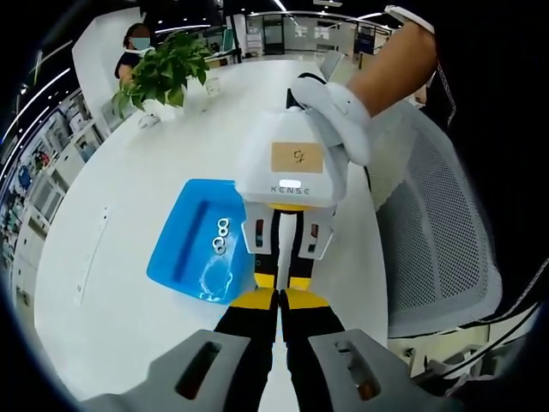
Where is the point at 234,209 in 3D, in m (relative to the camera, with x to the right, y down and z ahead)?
(-0.072, 0.004, 0.290)

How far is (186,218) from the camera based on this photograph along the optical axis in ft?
0.86

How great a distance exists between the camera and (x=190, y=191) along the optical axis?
26.9cm

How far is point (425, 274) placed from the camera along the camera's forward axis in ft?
0.58

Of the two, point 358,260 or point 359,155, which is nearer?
point 359,155

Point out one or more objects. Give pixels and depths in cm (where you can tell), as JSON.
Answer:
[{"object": "grey mesh-backed chair", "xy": [428, 215]}, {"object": "blue rectangular plastic container", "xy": [184, 250], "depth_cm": 24.8}]

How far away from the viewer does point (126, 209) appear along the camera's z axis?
0.31m

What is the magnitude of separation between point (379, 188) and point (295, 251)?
301mm

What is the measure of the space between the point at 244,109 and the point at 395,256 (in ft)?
1.90

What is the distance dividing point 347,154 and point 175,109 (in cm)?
69.0

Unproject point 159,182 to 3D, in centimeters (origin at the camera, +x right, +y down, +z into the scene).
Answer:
(-27.2, -5.7, 34.7)

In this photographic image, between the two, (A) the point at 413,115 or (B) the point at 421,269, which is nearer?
(B) the point at 421,269

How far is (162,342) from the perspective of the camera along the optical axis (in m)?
0.16

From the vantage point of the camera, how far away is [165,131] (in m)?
0.50

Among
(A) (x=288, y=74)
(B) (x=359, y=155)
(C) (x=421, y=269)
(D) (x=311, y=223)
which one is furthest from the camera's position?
(A) (x=288, y=74)

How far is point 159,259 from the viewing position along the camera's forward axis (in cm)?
19.9

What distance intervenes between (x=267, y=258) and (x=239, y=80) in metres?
1.00

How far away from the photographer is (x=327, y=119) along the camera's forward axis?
85 millimetres
